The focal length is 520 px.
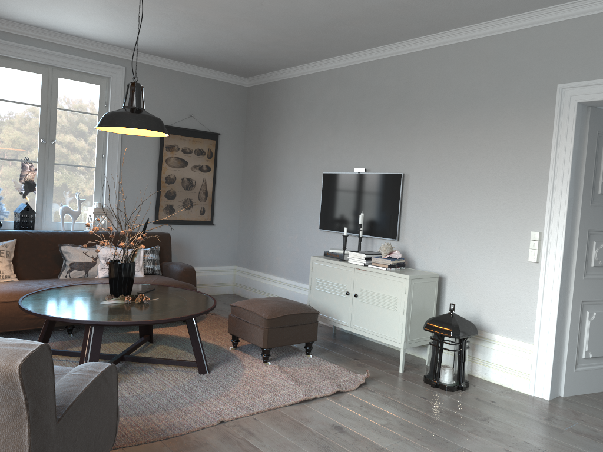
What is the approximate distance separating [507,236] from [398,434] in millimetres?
1783

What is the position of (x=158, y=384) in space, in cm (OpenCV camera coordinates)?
(-93, 105, 340)

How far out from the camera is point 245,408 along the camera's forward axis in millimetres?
3108

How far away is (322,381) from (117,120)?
2.24m

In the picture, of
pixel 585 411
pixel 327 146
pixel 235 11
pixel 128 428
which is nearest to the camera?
pixel 128 428

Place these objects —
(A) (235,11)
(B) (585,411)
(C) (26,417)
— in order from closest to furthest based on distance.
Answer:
(C) (26,417), (B) (585,411), (A) (235,11)

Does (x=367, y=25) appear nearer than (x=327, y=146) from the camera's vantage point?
Yes

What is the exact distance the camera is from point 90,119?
5.50 m

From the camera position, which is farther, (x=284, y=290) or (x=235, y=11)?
(x=284, y=290)

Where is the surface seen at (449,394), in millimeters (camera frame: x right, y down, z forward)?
(1026, 1193, 3633)

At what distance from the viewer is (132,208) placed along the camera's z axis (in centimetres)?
582

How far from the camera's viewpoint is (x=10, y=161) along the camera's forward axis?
5.05 metres

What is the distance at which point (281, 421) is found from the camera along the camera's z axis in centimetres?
301

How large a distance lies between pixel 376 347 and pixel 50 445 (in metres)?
3.39

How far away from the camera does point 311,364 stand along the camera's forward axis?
4.01m

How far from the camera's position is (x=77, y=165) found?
545 cm

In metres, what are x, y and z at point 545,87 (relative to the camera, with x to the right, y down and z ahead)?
(1.74, -0.96, 3.73)

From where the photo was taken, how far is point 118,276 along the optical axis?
3.59 metres

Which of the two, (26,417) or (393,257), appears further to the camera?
(393,257)

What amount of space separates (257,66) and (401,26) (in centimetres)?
213

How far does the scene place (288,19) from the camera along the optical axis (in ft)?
14.0

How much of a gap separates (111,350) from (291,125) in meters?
3.15

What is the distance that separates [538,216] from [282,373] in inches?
84.7
